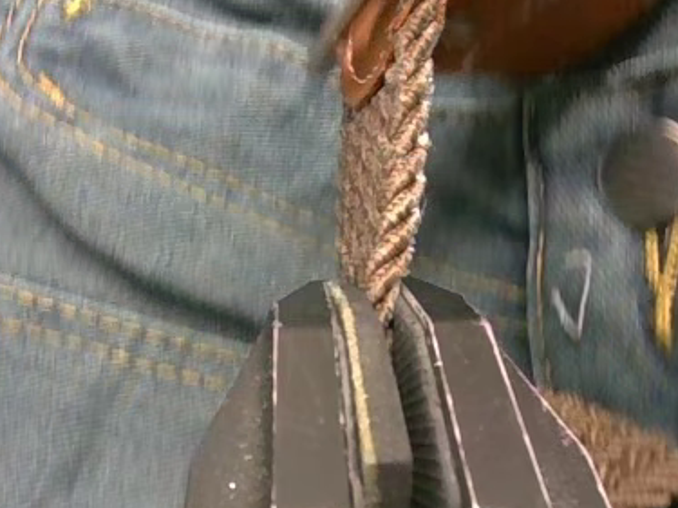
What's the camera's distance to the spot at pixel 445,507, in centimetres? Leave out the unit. 6.0
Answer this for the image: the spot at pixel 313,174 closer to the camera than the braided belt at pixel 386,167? Nope.
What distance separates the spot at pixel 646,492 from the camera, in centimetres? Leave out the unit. 10.0
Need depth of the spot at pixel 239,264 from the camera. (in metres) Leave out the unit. 0.144
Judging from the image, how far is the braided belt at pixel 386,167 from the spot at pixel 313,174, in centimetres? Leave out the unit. 6.6
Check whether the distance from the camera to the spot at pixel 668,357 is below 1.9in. Nope.
